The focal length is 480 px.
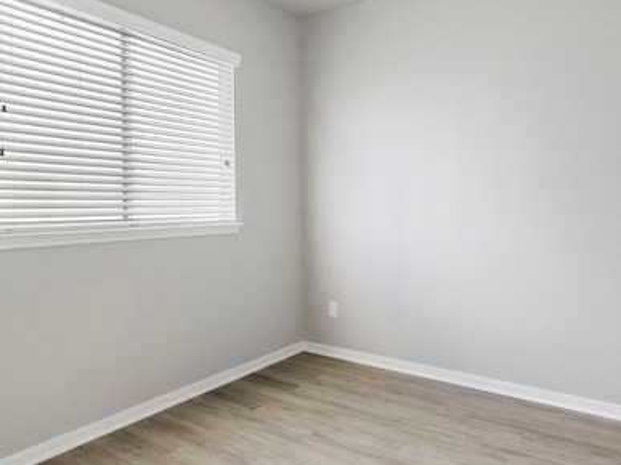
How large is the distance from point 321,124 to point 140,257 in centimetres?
177

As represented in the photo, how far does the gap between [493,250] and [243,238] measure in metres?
1.69

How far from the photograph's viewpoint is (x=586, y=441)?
238 cm

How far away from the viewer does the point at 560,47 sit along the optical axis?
268cm

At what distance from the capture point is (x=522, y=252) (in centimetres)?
290

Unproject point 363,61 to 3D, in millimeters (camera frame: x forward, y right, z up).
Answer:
(3520, 401, 1283)

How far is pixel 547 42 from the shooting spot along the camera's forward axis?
8.93 feet

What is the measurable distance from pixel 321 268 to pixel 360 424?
1.44 meters

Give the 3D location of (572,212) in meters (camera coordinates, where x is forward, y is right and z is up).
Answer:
(2.69, 1.51, 0.12)

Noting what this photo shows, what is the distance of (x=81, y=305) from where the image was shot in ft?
8.23

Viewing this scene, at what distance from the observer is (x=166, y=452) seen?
2.41 meters

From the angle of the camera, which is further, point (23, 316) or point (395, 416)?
point (395, 416)

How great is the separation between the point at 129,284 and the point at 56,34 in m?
1.33

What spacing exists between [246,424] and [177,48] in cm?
224

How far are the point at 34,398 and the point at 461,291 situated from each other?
2.45 m

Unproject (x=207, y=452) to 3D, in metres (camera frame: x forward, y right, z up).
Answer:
(2.40, -0.49, -1.06)

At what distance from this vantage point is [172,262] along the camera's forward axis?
2.96 metres

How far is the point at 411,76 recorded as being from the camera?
3284mm

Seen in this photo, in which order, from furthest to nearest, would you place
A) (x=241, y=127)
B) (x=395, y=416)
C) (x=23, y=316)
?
(x=241, y=127) → (x=395, y=416) → (x=23, y=316)

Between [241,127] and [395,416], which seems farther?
[241,127]

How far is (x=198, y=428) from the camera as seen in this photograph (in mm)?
2658

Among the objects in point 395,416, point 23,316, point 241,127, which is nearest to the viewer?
point 23,316

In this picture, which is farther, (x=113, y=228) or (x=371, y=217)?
(x=371, y=217)
